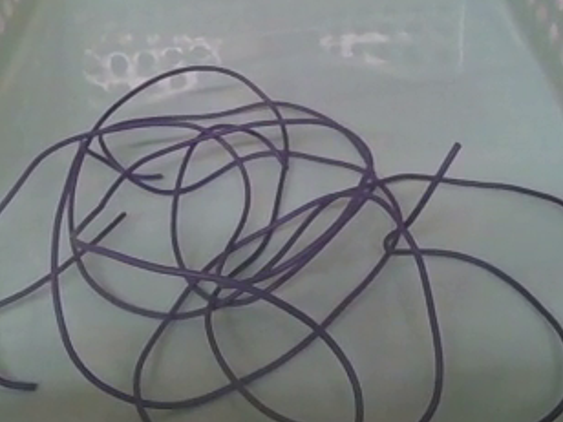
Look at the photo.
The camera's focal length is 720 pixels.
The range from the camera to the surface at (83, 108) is 30.0 centimetres.
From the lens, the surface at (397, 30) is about 32.2 centimetres away.
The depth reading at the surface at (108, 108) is 29.9 centimetres.
